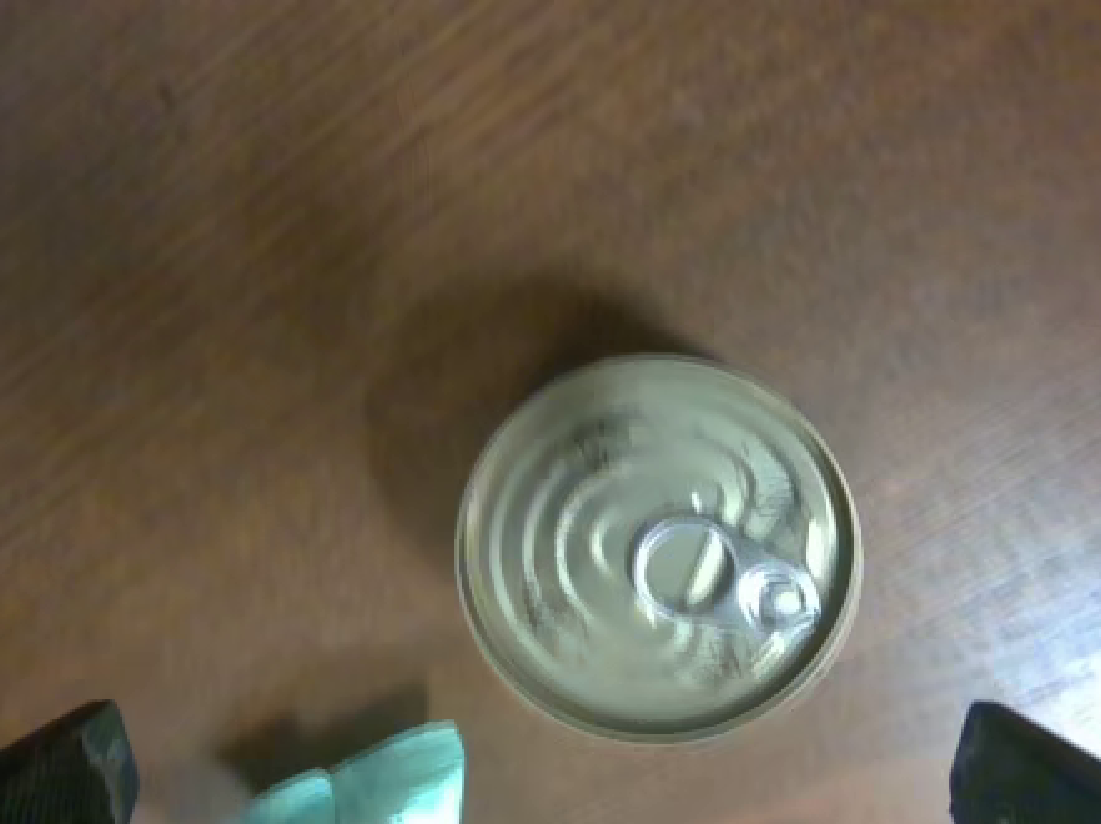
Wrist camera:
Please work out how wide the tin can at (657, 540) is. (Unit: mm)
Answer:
I'd put it at 76 millimetres.
